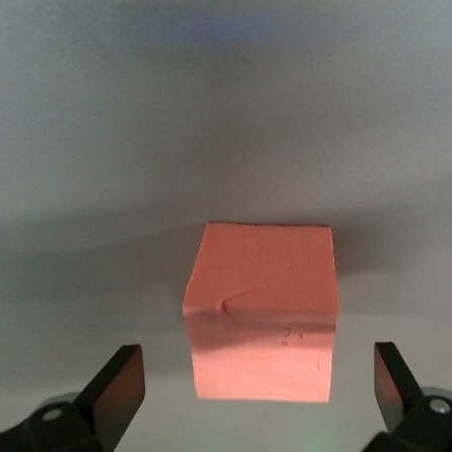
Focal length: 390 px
From the fingertips, the distance to the block seen at <261, 305> comes to 0.9 inches.
